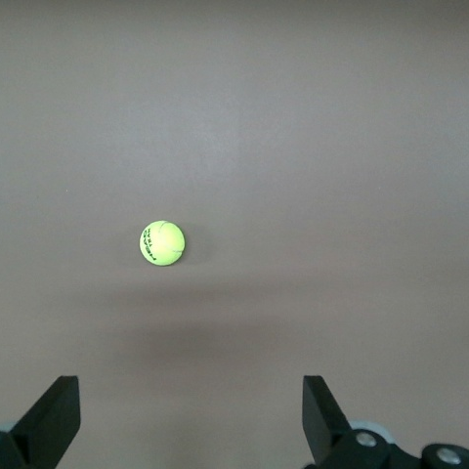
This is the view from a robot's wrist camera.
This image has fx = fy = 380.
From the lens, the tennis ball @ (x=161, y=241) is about 54.5cm away.
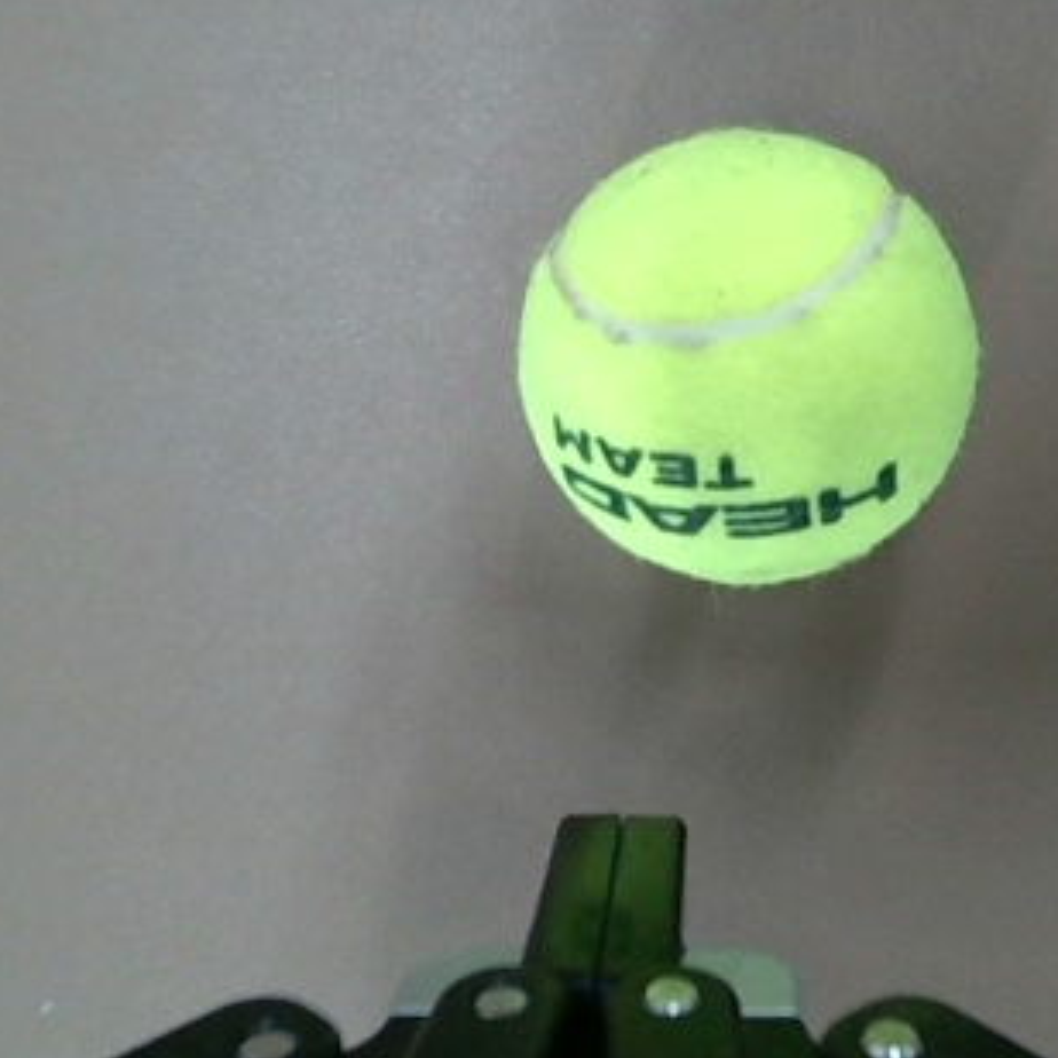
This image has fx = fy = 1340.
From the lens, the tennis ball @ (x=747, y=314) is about 17.0cm away.
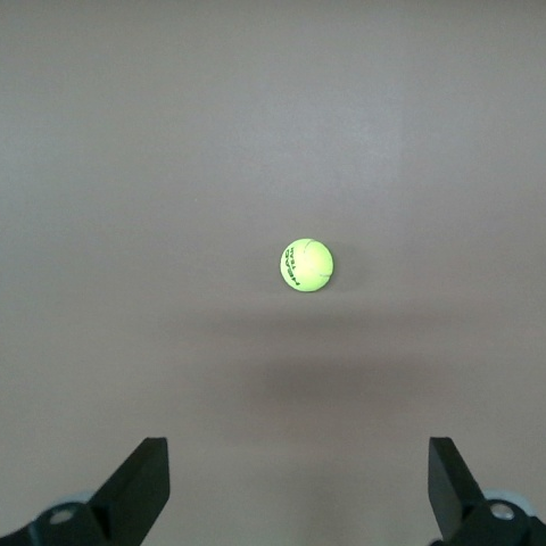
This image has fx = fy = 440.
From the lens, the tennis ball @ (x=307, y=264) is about 53.5cm away.
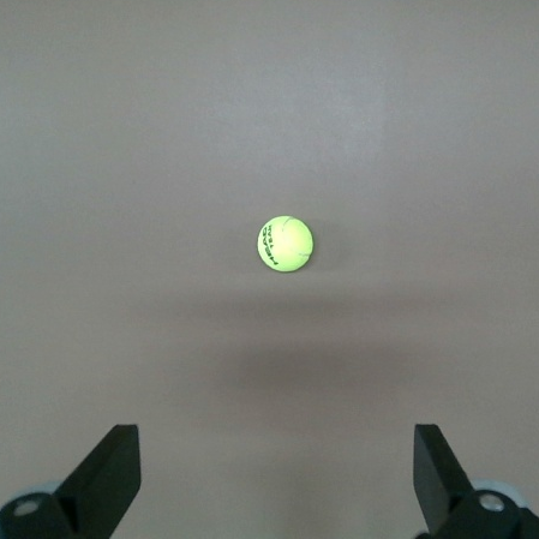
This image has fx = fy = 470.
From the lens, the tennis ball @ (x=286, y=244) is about 53.8cm away.
